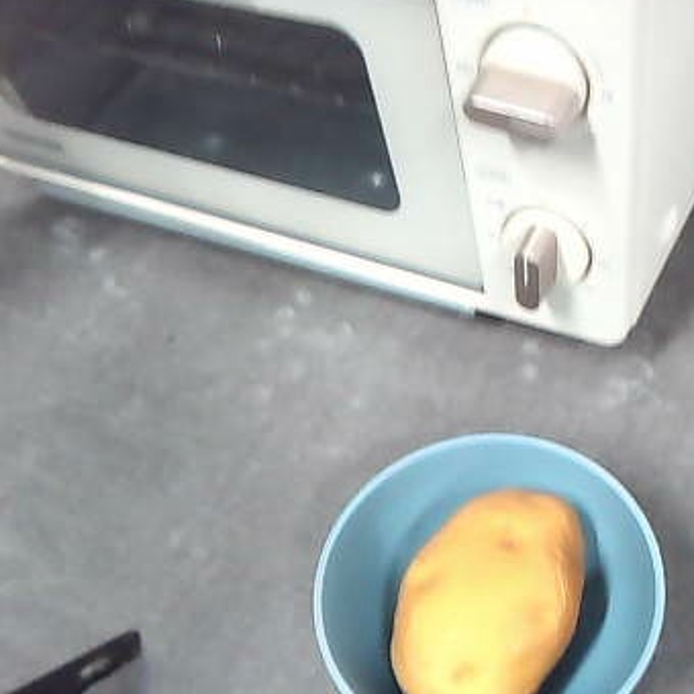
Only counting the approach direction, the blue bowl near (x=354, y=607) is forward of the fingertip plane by 0.185m.
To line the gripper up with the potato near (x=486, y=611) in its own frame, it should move 0.016m to the right and 0.081m down.
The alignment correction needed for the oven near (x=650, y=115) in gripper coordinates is 0.068m to the right and 0.074m up.
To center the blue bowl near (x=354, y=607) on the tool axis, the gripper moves 0.032m to the left and 0.095m down.
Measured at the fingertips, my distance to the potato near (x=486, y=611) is 0.177m.
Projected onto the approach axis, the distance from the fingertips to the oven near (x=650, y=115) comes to 0.206m.
